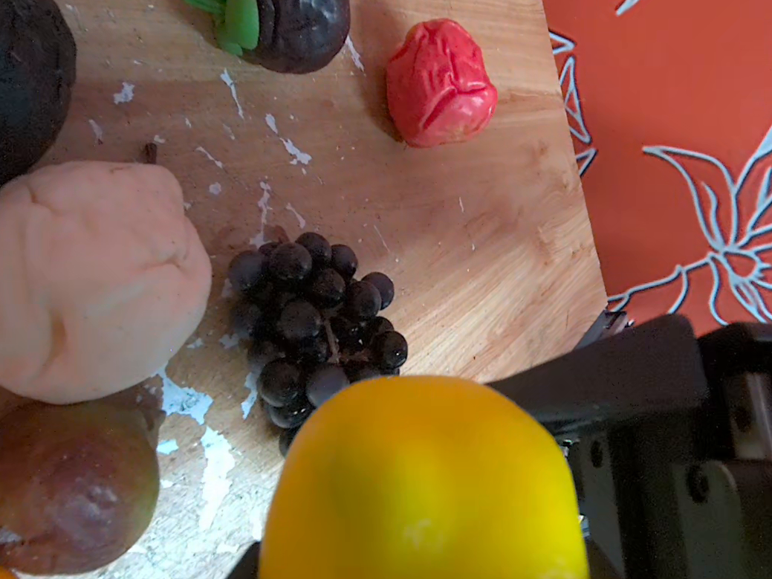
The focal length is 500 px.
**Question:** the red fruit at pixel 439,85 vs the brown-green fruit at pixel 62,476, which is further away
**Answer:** red fruit

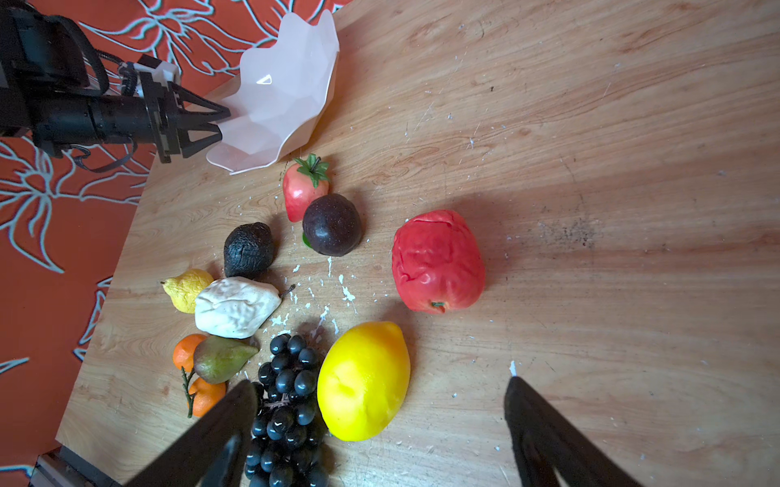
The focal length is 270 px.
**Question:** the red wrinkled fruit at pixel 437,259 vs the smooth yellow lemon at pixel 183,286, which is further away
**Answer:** smooth yellow lemon

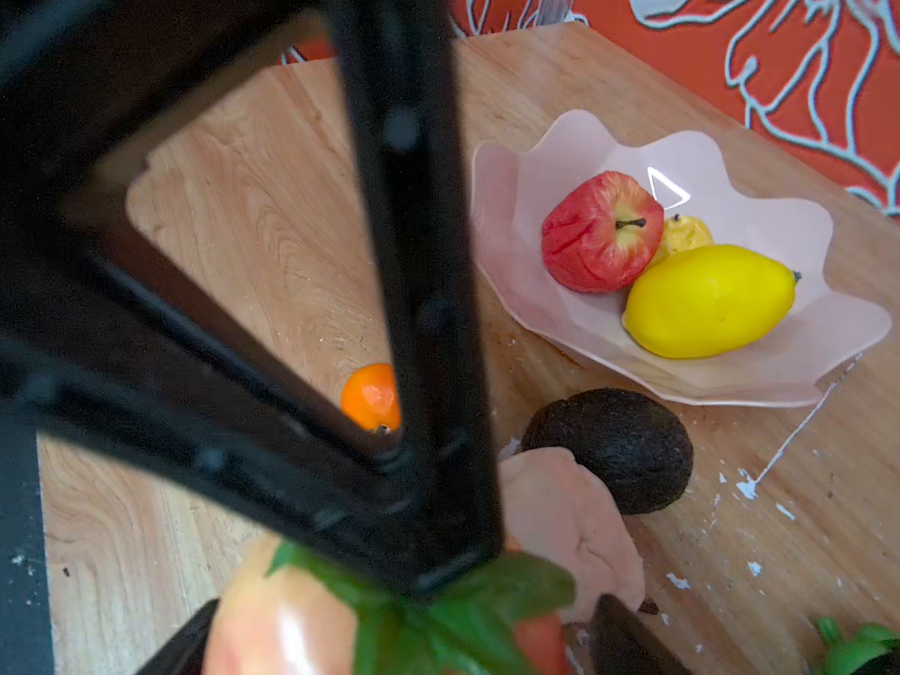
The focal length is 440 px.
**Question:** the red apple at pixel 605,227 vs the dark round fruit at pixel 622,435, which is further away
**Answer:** red apple

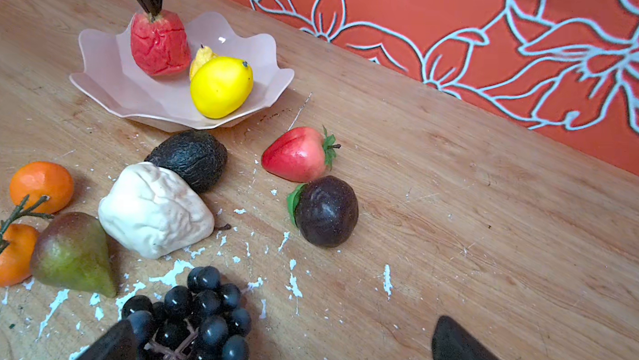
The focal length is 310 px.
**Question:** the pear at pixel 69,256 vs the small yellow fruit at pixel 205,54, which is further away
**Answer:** small yellow fruit

